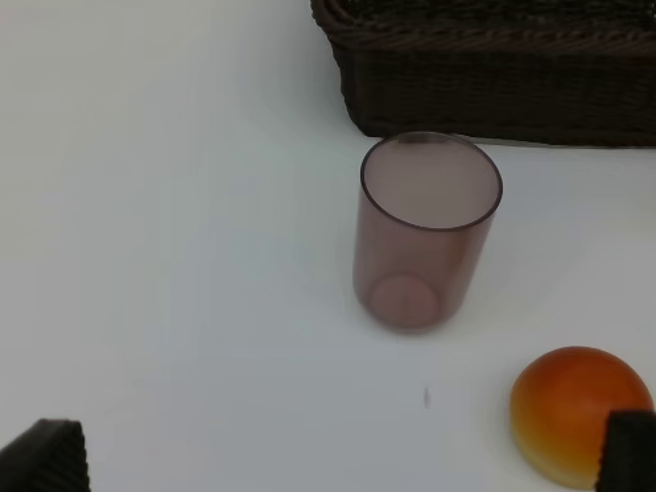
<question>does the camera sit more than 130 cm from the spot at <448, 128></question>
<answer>nope</answer>
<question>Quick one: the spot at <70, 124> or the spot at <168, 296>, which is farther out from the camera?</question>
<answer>the spot at <70, 124></answer>
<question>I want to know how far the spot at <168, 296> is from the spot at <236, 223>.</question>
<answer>6.9 cm</answer>
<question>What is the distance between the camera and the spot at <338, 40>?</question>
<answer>47.2 cm</answer>
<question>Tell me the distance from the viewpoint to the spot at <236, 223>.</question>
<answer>50.6 cm</answer>
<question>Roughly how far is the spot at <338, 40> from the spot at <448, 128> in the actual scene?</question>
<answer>11.4 cm</answer>
